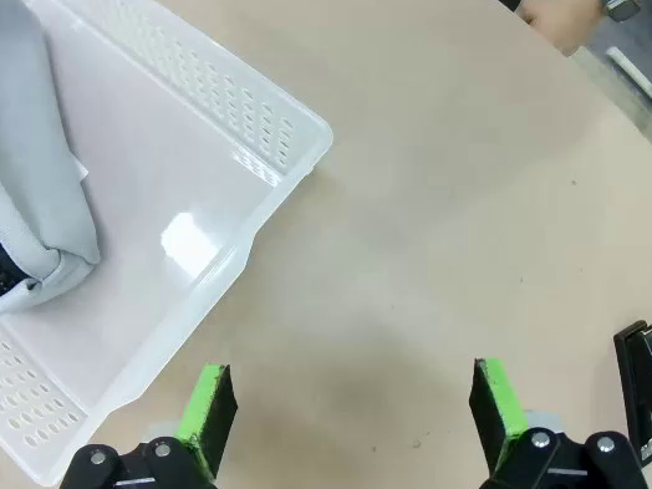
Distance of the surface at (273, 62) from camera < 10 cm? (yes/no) no
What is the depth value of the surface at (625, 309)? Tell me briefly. Approximately 28.3 cm.
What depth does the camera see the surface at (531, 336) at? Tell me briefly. Approximately 27.1 cm.
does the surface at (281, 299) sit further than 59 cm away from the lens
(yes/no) no
